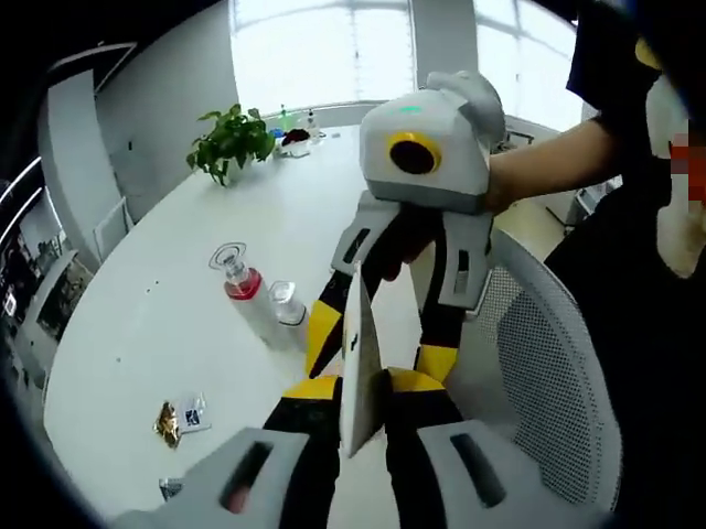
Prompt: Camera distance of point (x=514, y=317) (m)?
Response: 0.214 m

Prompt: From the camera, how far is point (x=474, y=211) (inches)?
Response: 4.9 in

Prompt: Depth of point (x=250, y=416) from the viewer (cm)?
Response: 23.1 cm

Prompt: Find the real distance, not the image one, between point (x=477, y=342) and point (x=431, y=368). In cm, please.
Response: 19.4 cm

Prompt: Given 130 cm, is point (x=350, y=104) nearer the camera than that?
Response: no

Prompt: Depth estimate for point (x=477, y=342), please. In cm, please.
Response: 26.3 cm

